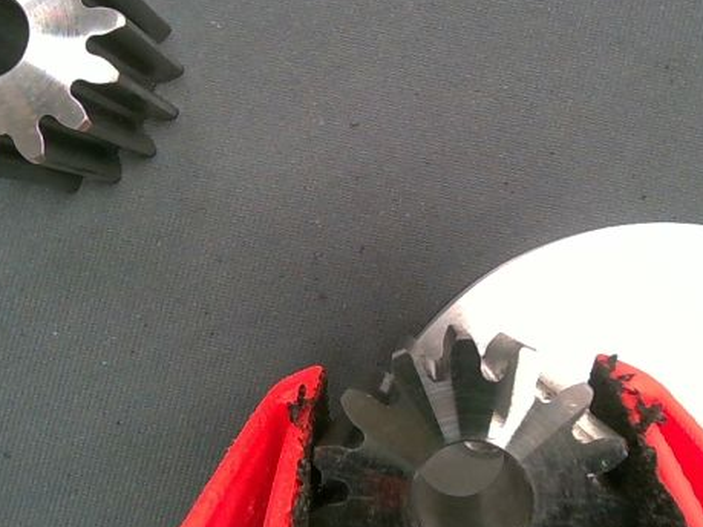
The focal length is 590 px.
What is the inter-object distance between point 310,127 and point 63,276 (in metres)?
0.067

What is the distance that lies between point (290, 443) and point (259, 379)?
6.0cm

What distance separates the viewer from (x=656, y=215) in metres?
0.127

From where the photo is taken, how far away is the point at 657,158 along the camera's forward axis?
127 millimetres

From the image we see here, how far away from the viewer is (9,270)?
0.474 feet

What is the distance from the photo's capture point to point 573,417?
0.249 feet

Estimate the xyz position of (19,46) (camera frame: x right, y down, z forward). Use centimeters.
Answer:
(-6.5, -4.3, 11.9)

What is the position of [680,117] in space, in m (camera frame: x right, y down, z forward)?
(0.076, -0.033, 0.126)

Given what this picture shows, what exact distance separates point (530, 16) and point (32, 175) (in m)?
0.114

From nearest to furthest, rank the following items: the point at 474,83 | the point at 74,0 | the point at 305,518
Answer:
the point at 305,518
the point at 74,0
the point at 474,83

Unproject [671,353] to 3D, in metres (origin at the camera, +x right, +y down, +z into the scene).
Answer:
(0.068, 0.019, 0.120)

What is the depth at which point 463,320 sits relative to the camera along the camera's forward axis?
12.5 cm

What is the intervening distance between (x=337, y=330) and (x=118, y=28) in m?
0.075

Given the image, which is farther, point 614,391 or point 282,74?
point 282,74

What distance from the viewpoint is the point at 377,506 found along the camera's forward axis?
0.252 feet

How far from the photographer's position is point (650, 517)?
0.071m

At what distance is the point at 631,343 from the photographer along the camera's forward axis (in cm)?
12.1

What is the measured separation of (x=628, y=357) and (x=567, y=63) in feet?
0.220

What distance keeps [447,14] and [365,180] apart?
4.3cm

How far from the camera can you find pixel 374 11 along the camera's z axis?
0.133 meters

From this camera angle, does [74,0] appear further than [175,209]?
No

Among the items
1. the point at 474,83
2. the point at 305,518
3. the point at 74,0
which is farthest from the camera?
the point at 474,83
